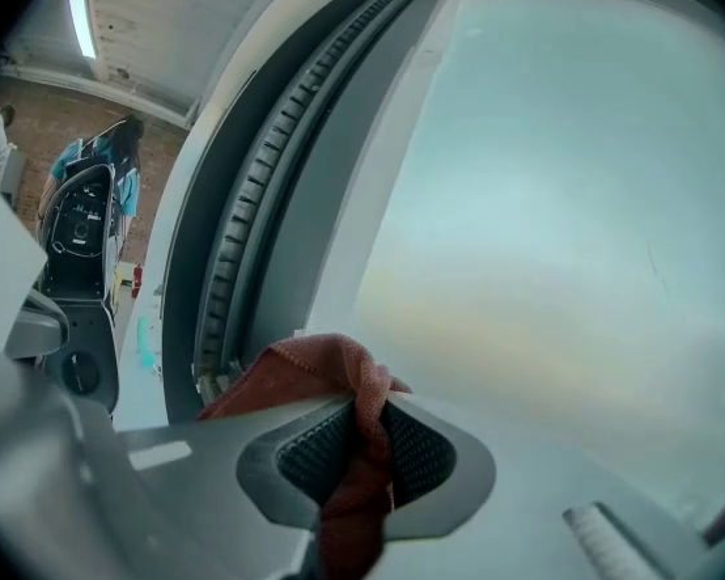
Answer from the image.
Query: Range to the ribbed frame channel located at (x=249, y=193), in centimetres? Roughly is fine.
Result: 12 cm, roughly.
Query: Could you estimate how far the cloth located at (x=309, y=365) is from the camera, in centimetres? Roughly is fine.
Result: I'd estimate 11 cm.
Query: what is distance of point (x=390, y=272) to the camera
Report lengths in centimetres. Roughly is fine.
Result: The camera is 14 cm from point (x=390, y=272).
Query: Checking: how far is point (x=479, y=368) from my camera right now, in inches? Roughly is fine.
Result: Approximately 4 in.
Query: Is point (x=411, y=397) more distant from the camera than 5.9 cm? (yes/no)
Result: yes
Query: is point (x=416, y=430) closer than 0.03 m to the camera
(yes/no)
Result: no
